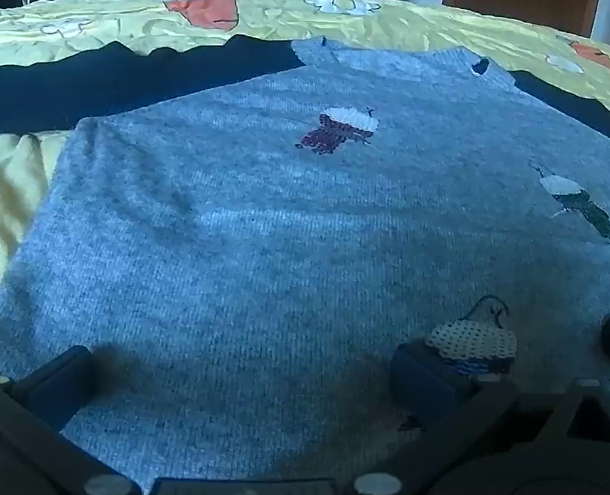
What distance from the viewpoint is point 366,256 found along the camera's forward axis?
0.184m

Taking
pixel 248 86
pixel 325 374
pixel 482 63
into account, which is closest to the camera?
pixel 325 374

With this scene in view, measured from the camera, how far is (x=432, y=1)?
2.043m

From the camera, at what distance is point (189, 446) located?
0.388 feet

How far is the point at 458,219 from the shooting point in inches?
8.28

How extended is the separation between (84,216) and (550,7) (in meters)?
2.588

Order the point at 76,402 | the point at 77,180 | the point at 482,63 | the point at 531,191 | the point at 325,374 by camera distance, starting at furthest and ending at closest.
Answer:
1. the point at 482,63
2. the point at 531,191
3. the point at 77,180
4. the point at 325,374
5. the point at 76,402

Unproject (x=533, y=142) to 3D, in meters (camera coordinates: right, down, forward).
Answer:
(0.162, -0.071, 0.287)

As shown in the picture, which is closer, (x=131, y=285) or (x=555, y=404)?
(x=555, y=404)

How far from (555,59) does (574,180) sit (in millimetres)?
343

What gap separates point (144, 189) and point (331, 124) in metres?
0.123

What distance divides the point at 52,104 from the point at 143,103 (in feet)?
0.217

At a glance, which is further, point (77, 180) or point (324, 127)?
point (324, 127)

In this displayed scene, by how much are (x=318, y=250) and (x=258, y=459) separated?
9.0 centimetres

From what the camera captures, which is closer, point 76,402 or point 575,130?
point 76,402

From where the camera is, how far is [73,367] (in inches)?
4.51

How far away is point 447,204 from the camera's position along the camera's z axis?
0.716ft

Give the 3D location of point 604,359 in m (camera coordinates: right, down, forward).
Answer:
(0.122, 0.044, 0.153)

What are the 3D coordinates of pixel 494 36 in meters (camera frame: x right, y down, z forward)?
(0.256, -0.271, 0.520)

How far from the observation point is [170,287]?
16.1 cm

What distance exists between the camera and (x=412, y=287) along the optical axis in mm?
174

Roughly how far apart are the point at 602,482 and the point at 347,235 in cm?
14.9

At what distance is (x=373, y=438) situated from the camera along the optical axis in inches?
4.99
